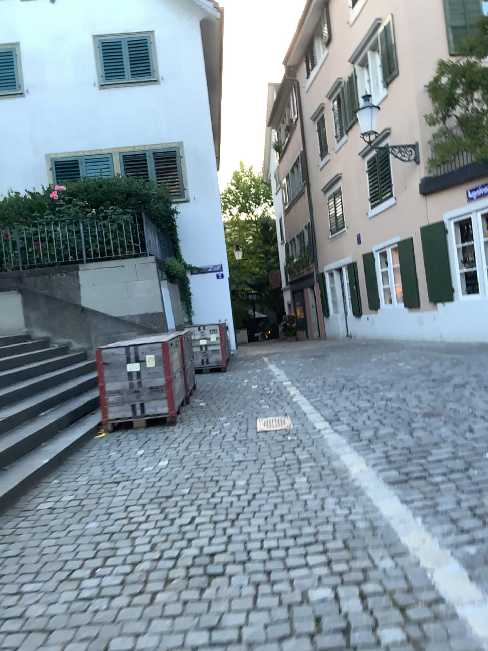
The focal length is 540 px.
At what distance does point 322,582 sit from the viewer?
8.10 ft

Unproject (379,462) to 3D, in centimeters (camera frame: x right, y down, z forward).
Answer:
(100, 107, 401)

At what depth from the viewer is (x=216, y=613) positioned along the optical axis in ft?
7.56

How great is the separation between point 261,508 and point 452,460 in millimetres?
1446

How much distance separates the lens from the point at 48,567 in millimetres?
2852

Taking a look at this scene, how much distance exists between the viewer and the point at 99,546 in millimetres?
3055

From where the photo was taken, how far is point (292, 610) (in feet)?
7.45

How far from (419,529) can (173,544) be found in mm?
1337

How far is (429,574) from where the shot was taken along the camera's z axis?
2.42 meters

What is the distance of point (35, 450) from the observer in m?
4.71

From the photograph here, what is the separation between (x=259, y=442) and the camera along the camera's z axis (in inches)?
193

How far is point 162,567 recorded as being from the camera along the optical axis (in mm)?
2752

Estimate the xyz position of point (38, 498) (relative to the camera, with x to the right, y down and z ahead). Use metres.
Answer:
(-1.47, 1.29, 3.89)

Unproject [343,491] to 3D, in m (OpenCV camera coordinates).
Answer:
(0.66, 1.13, 3.56)
